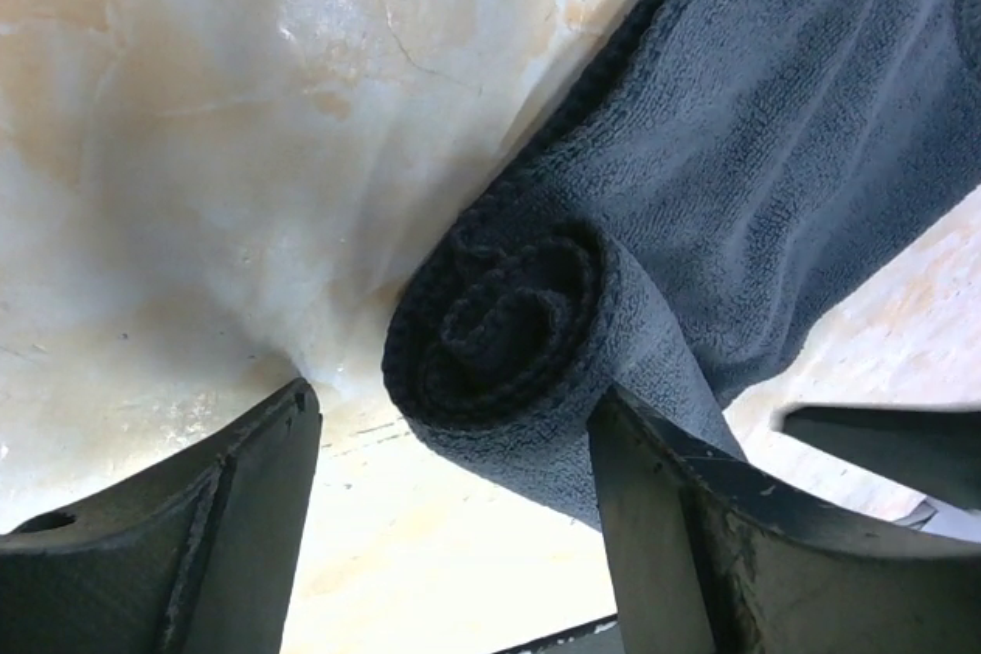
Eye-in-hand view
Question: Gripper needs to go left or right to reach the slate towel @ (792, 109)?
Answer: right

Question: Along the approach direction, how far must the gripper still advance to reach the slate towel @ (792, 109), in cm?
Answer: 5.9

